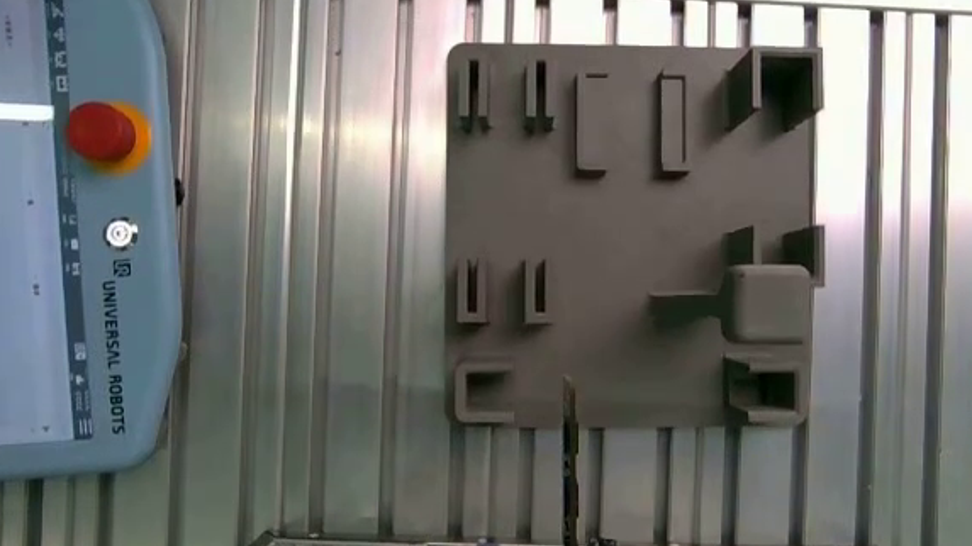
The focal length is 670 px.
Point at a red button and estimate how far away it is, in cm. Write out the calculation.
Location: (99, 129)
Edges: (100, 102), (100, 160)
Size in the image = 160 - 102 = 58 px
Real size ~ 2.8 cm
Distance from the camera = focal length * real size / size in the image = 670 * 2.8 / 58 = 32.3 cm
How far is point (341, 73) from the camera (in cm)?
37.9
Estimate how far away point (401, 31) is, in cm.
38.3
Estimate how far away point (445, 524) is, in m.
0.380
